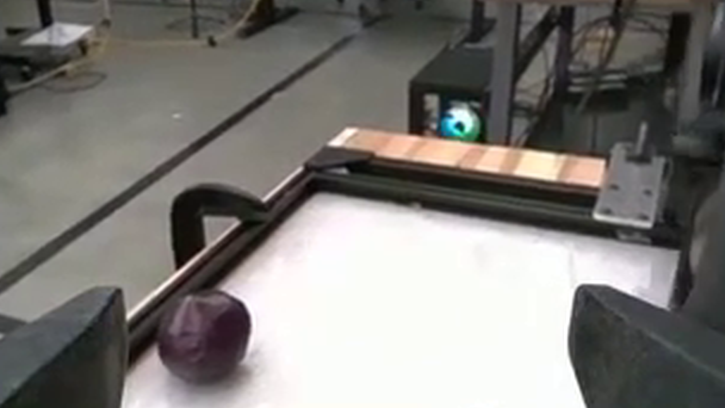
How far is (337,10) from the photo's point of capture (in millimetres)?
5222

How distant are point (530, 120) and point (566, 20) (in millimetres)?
409

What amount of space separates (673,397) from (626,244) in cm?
66.8

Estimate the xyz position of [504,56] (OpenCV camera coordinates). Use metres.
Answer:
(0.365, -0.389, 2.074)

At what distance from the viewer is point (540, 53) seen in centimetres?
288.3

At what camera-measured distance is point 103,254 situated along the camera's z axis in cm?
240.3

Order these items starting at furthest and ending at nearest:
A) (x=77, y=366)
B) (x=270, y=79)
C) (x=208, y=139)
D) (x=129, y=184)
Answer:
(x=270, y=79) > (x=208, y=139) > (x=129, y=184) > (x=77, y=366)

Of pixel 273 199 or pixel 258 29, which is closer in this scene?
pixel 273 199

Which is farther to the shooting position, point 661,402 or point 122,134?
point 122,134

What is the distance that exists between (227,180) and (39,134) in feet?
3.508

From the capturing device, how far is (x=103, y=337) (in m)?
0.092

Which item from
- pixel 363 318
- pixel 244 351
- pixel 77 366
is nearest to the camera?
pixel 77 366

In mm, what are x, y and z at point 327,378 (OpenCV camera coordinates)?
(-26, 124, 554)

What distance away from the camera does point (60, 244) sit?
244.3 centimetres

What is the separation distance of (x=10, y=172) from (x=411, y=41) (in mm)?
2429

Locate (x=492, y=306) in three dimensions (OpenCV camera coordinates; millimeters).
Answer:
(102, 82, 637)

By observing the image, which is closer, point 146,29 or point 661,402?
point 661,402

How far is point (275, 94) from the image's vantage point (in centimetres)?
374.2

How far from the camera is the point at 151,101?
369.0 cm

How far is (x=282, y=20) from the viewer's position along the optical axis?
504.9 cm

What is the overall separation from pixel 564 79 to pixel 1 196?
2092 mm

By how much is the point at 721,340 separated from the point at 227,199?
0.664 m

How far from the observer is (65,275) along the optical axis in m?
2.282
